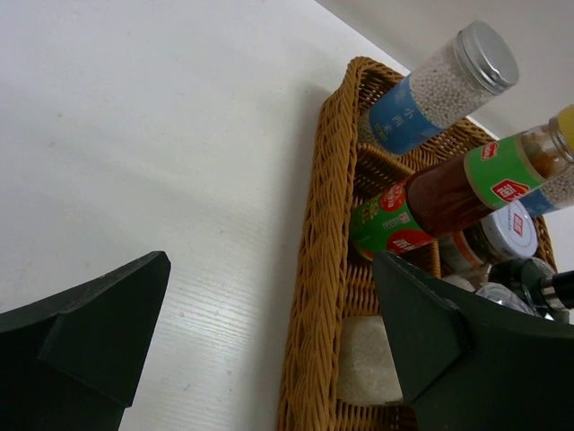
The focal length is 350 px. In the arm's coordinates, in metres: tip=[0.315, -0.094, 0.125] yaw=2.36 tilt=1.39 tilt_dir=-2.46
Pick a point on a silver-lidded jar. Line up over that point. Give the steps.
Silver-lidded jar: pixel (473, 69)
Where the gripper would land: (189, 312)
Error right in the image ≈ 0.145 m
Error up in the image ≈ 0.162 m
Image right, in the arm's axes = (cos(yaw), sin(yaw)) = (cos(2.36), sin(2.36)) = (-0.710, 0.704)
Image up, in the arm's axes = (-sin(yaw), cos(yaw)) = (-0.704, -0.710)
Move = error right * image right + error up * image up = 0.145 * (-0.710, 0.704) + 0.162 * (-0.704, -0.710) = (-0.217, -0.013) m
New position = tip + move = (0.315, -0.094) + (-0.217, -0.013) = (0.098, -0.107) m
Distance to move = sqrt((-0.217)^2 + (-0.013)^2) = 0.217 m
Lined up before moving (within 0.02 m)? 0.217 >= 0.02, so no
